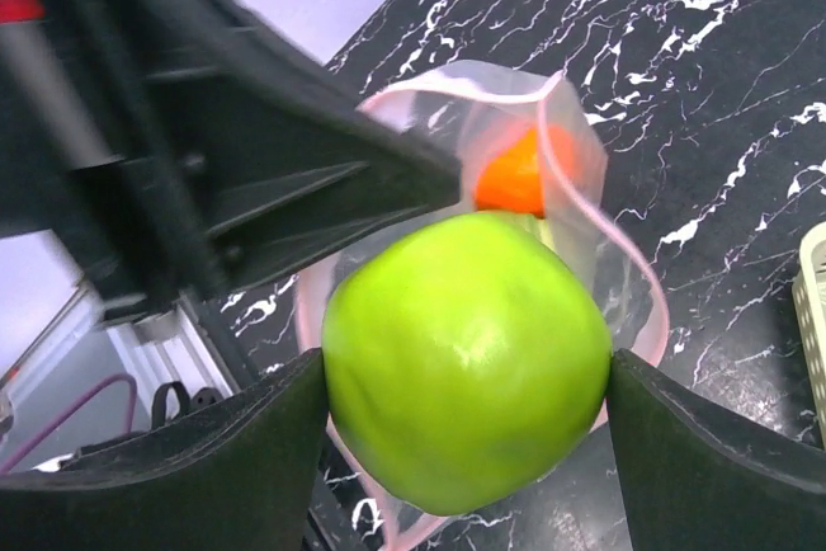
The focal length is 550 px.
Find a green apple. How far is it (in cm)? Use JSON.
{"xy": [468, 342], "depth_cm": 12.0}
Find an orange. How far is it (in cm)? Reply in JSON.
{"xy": [509, 179], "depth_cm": 33.6}
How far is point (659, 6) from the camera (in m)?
0.451
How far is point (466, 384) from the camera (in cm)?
11.9
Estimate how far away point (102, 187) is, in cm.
12.2
